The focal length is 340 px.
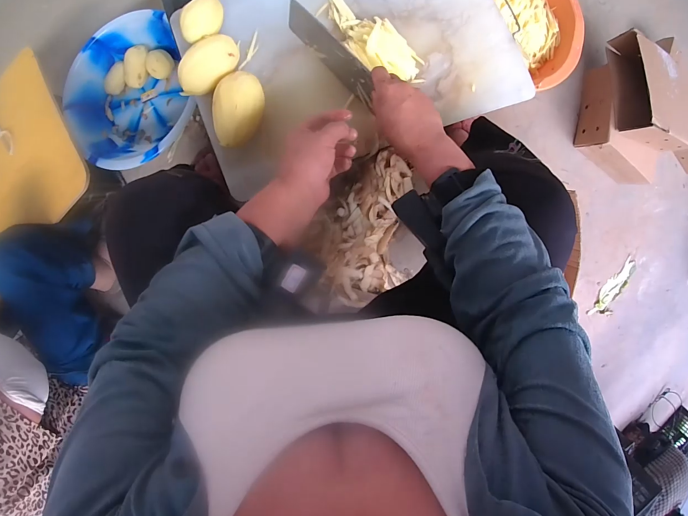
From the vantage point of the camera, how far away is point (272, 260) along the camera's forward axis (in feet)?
1.019

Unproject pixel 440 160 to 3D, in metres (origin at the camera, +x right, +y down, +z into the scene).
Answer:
(0.103, -0.100, 0.339)

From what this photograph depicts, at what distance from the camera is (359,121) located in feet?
1.587

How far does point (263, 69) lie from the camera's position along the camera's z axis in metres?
0.449

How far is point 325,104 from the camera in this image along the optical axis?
0.460 m

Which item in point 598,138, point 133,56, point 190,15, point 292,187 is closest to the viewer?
point 292,187

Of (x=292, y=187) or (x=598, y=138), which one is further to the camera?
(x=598, y=138)

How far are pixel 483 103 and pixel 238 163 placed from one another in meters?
0.406

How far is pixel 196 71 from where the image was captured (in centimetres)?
39.2

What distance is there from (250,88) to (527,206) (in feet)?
1.307

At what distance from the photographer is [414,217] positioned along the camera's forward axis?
14.60 inches

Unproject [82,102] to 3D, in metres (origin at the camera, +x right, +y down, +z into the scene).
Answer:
(-0.598, -0.351, 0.550)

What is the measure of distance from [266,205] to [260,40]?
1.046ft

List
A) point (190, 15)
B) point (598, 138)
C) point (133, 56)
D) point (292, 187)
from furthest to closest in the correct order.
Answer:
point (598, 138) → point (133, 56) → point (190, 15) → point (292, 187)

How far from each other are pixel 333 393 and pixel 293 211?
0.596 feet

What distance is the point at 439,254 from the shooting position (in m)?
0.367

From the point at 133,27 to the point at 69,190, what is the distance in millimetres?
444

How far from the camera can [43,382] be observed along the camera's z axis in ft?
1.075

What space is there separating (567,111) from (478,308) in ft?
2.798

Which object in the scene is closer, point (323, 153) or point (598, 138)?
point (323, 153)

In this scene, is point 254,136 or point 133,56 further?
point 133,56

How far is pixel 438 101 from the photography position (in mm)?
480

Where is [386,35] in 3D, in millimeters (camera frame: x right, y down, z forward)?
(72, -332, 431)
